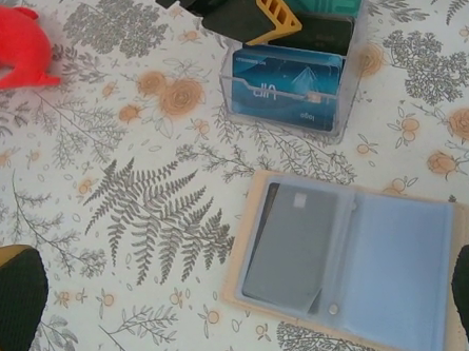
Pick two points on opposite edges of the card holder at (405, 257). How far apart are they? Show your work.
Physical size ≈ 10.0 cm
Opposite edges: (340, 336), (365, 191)
Size in the image = √((365 − 340)² + (336 − 191)²) = 147 px
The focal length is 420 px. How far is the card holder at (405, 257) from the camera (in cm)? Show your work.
Depth = focal length × physical size ÷ size in the image = 420 × 10.0 ÷ 147 = 28.6 cm
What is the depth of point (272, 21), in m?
0.287
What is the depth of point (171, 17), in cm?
47.3
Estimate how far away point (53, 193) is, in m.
0.393
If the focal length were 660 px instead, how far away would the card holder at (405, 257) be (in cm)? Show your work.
Depth = focal length × physical size ÷ size in the image = 660 × 10.0 ÷ 147 = 44.9 cm
